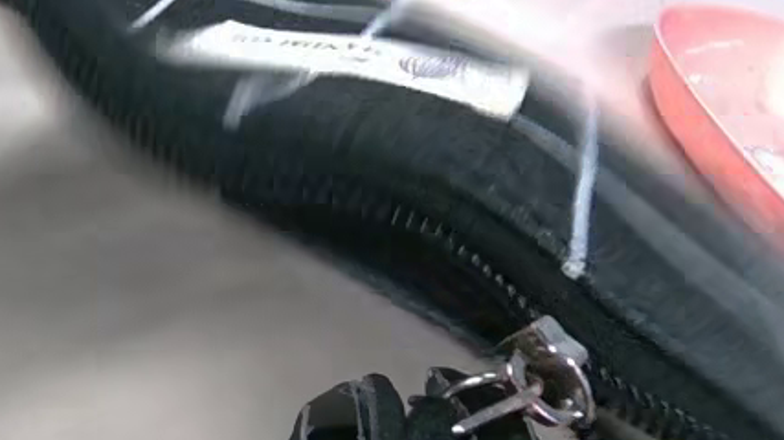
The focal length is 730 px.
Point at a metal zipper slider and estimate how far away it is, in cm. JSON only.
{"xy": [542, 374], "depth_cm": 8.3}
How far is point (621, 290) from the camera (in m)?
0.08
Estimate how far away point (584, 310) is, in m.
0.08
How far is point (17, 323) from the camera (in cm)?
16.8
